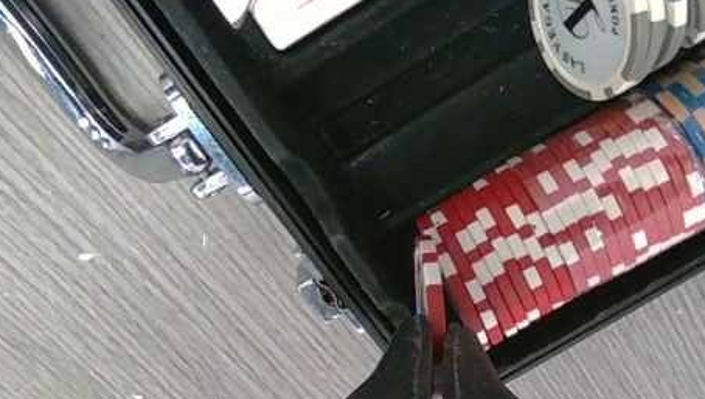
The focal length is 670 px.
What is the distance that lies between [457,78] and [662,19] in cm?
5.6

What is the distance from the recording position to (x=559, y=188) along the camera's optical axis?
15.3cm

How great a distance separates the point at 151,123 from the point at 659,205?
0.13 metres

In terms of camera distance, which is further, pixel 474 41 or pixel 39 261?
pixel 39 261

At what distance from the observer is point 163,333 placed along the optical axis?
211 millimetres

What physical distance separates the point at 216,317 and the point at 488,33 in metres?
0.12

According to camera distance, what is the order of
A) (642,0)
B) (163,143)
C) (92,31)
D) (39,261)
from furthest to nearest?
(39,261) > (92,31) > (163,143) > (642,0)

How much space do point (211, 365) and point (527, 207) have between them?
0.12 meters

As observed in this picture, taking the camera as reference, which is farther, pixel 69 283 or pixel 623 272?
pixel 69 283

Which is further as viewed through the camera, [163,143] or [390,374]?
[163,143]

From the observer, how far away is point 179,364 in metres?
0.21

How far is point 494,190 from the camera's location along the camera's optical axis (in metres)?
0.16

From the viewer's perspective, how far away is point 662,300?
0.698 ft

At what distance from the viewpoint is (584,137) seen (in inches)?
6.20

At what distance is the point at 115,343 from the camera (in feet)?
0.70

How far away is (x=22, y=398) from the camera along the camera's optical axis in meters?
0.22

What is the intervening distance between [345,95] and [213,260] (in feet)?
0.21

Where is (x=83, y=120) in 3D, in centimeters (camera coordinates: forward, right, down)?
(17.9, -6.5, -1.9)

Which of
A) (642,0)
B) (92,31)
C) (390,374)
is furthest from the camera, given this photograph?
(92,31)

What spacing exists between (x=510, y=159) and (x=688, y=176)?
43 mm

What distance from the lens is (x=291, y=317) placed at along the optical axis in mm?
211

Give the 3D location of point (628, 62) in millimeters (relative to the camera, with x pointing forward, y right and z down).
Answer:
(143, 61, -30)

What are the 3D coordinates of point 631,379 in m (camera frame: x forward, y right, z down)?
(0.223, 0.099, 0.064)
